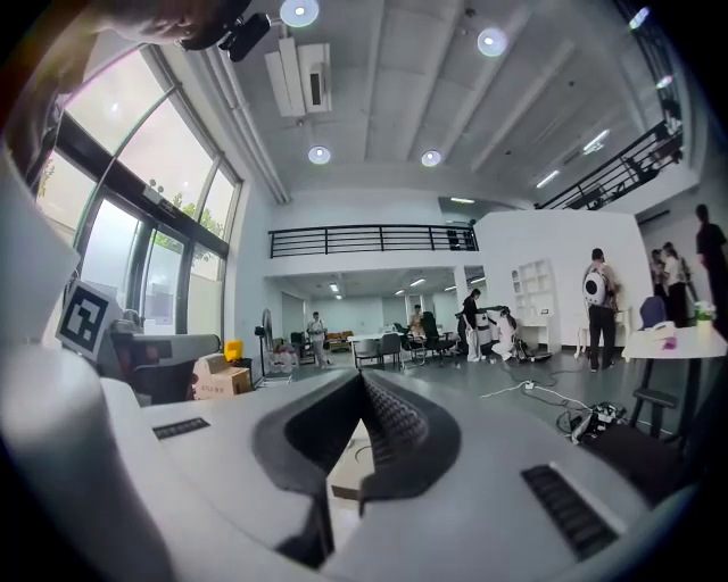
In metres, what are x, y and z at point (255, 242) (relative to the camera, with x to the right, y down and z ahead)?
(-2.591, -1.062, 3.582)

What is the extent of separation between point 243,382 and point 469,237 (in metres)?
6.62

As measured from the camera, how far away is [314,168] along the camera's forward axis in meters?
4.74

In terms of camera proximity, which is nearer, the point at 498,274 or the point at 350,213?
the point at 498,274

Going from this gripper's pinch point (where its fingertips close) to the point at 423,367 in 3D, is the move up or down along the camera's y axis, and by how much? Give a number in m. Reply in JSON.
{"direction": "down", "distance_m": 1.623}

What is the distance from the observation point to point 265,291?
4.03 m

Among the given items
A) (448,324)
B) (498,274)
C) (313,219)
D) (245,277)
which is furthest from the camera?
(448,324)

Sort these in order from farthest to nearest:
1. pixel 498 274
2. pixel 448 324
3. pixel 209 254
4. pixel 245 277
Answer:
pixel 448 324
pixel 498 274
pixel 245 277
pixel 209 254

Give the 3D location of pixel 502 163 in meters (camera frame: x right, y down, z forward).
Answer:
(4.854, -4.415, 4.277)

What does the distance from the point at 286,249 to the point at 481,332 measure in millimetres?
5336

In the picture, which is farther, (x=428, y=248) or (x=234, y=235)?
(x=428, y=248)

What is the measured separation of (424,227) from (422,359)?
11.945 feet

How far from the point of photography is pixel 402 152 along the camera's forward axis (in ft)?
14.97

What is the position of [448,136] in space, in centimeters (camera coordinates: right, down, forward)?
(250.4, -451.8, 383.5)

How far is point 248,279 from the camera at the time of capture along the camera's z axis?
3284 millimetres

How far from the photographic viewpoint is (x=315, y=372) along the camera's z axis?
373.0 centimetres

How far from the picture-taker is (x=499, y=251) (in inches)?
145.20

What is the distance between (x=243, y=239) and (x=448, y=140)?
618.2 centimetres

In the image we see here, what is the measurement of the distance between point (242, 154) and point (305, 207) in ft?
7.32

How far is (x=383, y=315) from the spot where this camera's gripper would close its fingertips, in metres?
6.89

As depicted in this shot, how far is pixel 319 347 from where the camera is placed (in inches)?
180.49

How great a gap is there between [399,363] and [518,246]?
12.460 feet

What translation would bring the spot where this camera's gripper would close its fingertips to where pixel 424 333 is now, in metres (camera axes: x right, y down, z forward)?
(1.290, 0.937, 3.393)

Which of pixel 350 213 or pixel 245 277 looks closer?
pixel 245 277

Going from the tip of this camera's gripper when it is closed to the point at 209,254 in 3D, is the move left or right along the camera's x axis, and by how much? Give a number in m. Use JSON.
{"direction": "left", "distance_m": 2.983}

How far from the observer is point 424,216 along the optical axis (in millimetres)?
4854

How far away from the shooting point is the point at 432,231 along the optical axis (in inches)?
188.19
